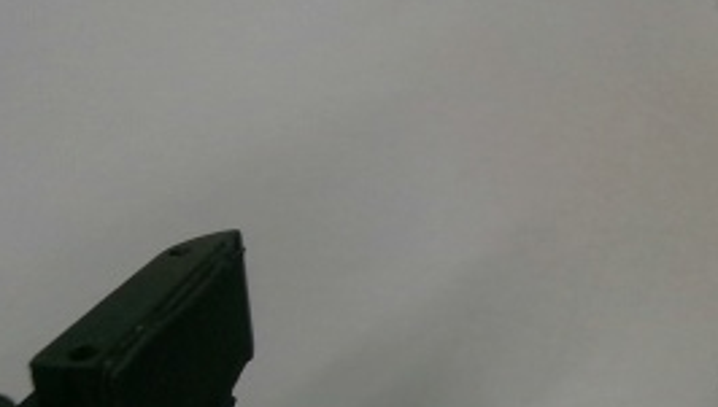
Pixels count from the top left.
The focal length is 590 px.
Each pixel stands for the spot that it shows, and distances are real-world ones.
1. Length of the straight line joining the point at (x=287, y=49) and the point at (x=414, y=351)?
5.4 in
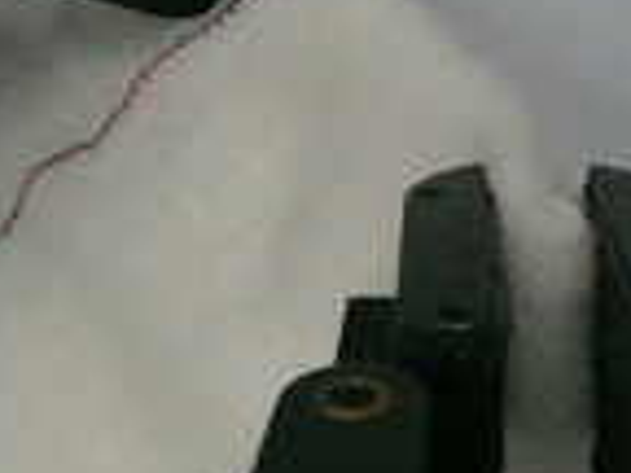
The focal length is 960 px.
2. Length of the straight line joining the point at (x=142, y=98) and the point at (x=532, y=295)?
4.1 in
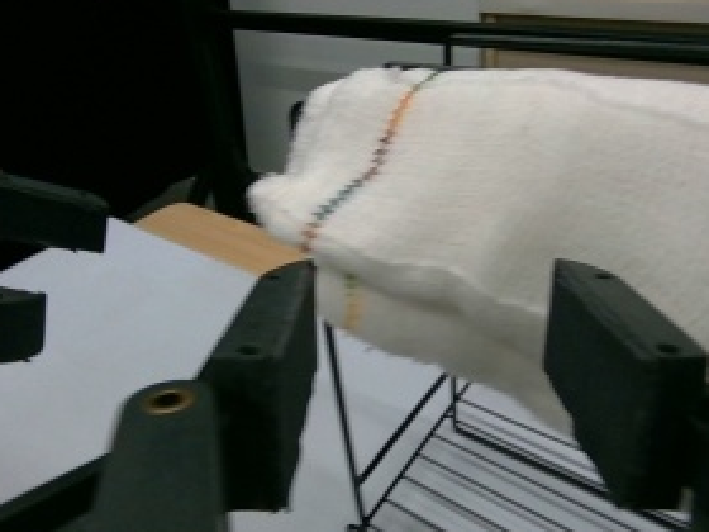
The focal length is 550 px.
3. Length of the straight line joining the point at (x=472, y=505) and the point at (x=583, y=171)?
10.4 in
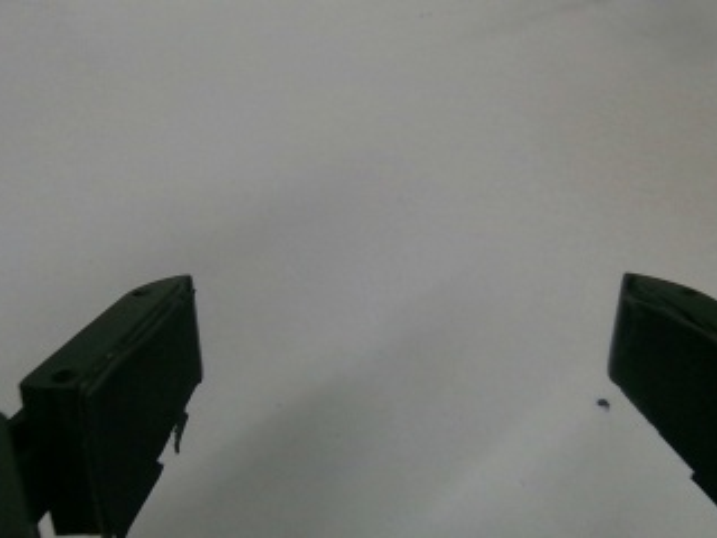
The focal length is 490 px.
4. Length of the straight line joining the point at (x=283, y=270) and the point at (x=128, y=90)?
5.0 in
